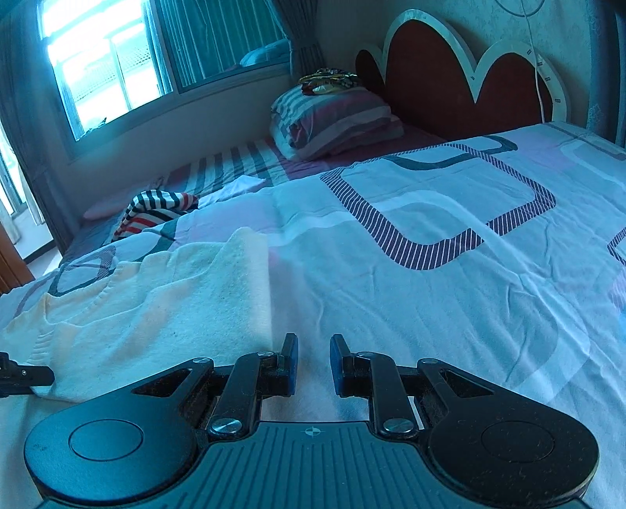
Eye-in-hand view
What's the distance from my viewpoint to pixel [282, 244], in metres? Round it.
Approx. 0.28 metres.
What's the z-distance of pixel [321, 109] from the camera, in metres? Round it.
Approx. 1.10 metres.
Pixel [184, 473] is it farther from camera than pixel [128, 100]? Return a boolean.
False
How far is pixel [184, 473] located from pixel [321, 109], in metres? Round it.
Approx. 1.28 metres.
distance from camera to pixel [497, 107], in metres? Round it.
Approx. 0.73 metres.
